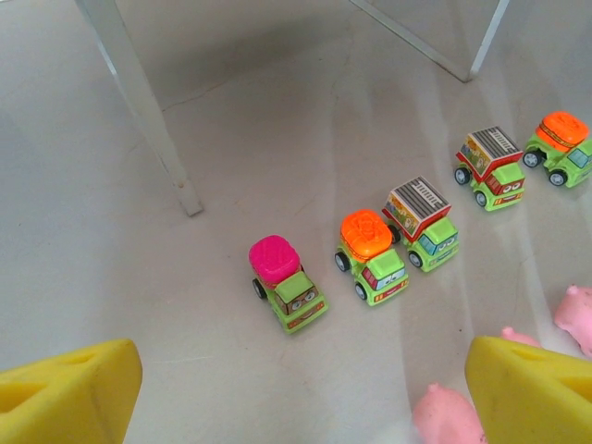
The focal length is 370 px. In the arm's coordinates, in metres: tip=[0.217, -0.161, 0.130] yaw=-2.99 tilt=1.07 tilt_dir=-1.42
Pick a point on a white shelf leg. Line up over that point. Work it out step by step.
White shelf leg: pixel (102, 13)
Where the gripper would land: (301, 419)
Offset right in the picture ~ -0.081 m
Offset up in the picture ~ 0.130 m
Picture right, in the arm's axes = (cos(yaw), sin(yaw)) = (cos(-2.99), sin(-2.99)) = (-0.989, -0.151)
Picture up, in the arm's axes = (-sin(yaw), cos(yaw)) = (0.151, -0.989)
Move = offset right * picture right + offset up * picture up = -0.081 * (-0.989, -0.151) + 0.130 * (0.151, -0.989) = (0.100, -0.116) m
Target = tip + move = (0.217, -0.161) + (0.100, -0.116) = (0.317, -0.277) m
Length of the move = sqrt(0.100**2 + (-0.116)**2) = 0.153 m
Lined up before moving (within 0.02 m)? 0.153 >= 0.02, so no
